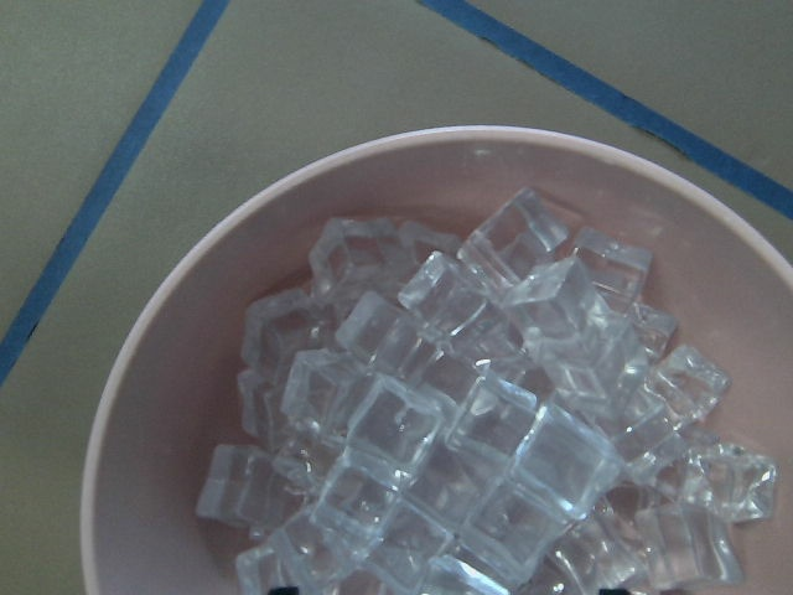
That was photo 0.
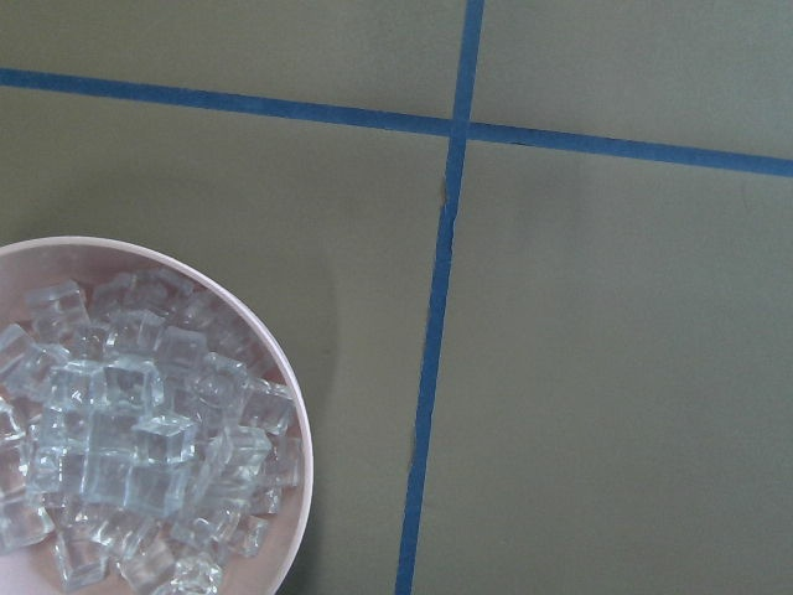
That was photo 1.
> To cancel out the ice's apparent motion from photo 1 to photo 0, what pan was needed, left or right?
right
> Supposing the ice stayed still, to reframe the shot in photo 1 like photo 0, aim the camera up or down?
down
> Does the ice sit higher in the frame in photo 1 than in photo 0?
no
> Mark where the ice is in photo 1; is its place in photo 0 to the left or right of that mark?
right
